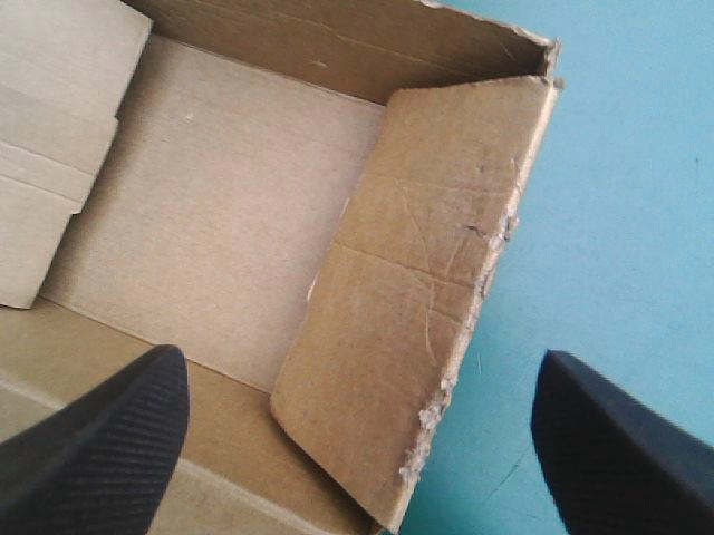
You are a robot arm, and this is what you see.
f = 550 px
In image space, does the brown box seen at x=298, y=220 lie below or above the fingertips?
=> above
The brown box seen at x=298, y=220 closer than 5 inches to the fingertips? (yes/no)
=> no
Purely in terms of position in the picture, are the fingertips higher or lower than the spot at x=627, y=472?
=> higher
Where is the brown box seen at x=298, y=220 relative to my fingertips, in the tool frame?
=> 1.3 inches to the left, 0.9 inches down, 7.2 inches forward
